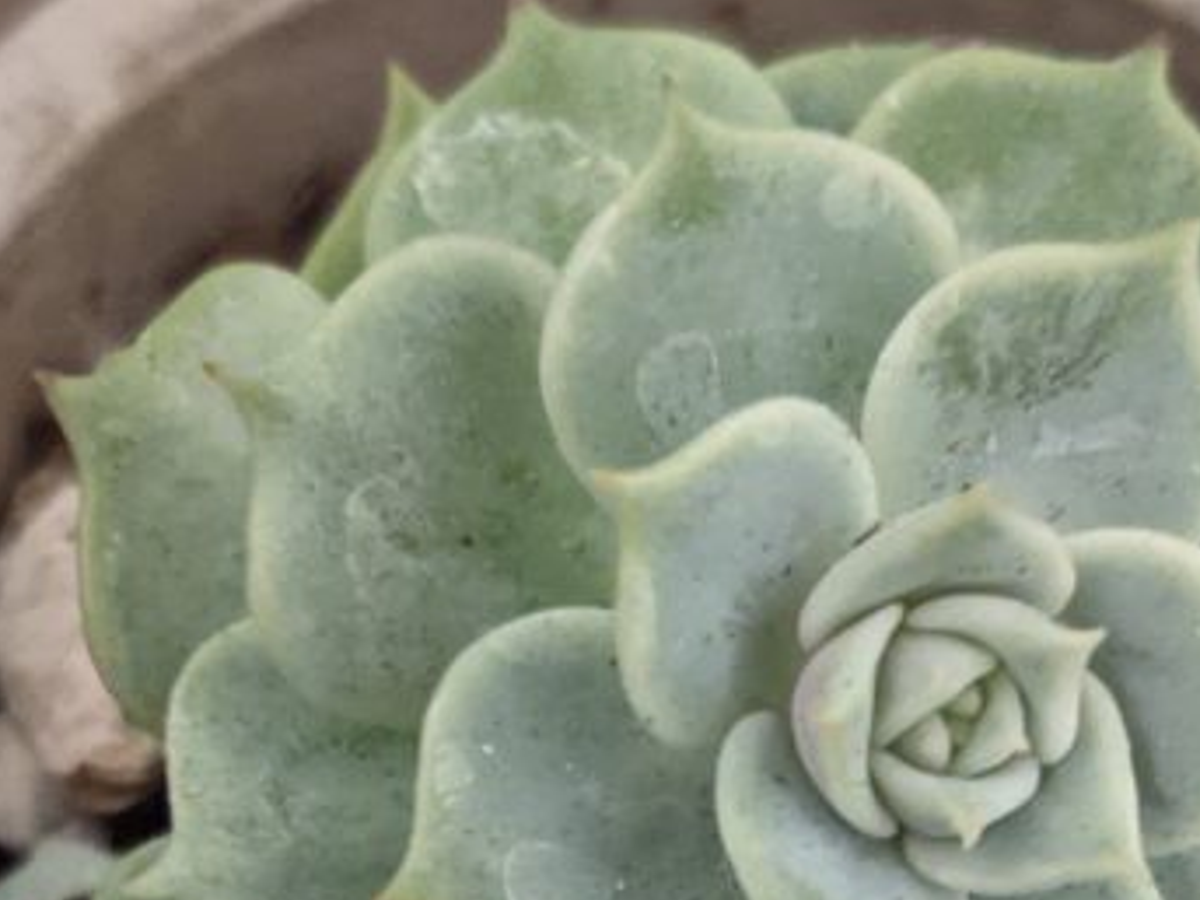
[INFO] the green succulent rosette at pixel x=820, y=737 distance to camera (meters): 0.173
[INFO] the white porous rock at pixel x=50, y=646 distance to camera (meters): 0.219
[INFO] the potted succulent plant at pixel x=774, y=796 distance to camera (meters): 0.177
